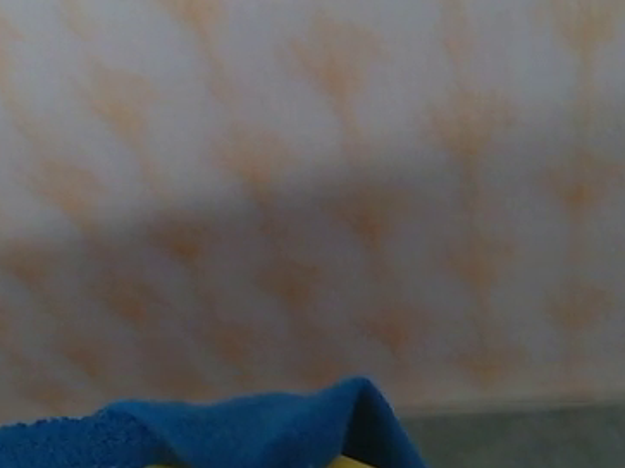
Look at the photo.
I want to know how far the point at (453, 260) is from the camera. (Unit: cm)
Approximately 51.2 centimetres.

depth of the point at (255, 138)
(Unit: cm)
Approximately 44.4 centimetres.

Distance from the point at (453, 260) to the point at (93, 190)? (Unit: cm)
Approximately 27.1 centimetres.

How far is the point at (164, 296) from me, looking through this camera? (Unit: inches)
Approximately 21.9 inches.

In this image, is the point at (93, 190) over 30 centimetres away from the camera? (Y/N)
Y.

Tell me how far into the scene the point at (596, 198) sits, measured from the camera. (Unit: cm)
Approximately 46.6 centimetres.

